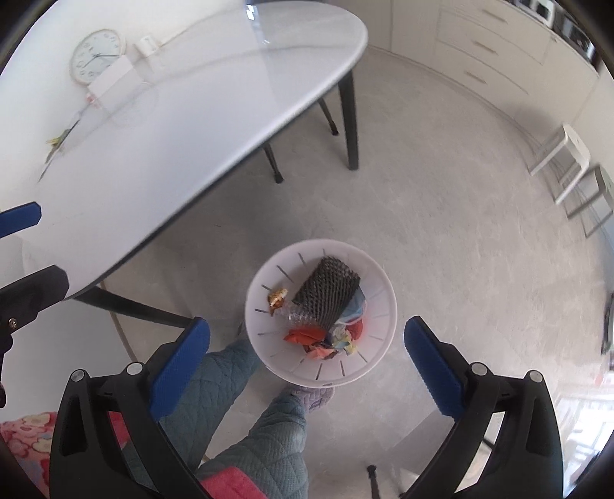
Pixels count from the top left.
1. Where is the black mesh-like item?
It is inside the round white bin.
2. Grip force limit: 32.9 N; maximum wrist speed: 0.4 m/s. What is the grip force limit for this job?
32.9 N
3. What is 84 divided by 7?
12
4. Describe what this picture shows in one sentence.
A wide-angle view from above shows a gripper over a white bin holding some rubbish, beside a white table on a grey floor, with a person's legs close by.
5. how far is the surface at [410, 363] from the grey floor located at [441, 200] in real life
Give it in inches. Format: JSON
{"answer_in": 29.0}
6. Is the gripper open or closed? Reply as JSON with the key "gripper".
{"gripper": "open"}
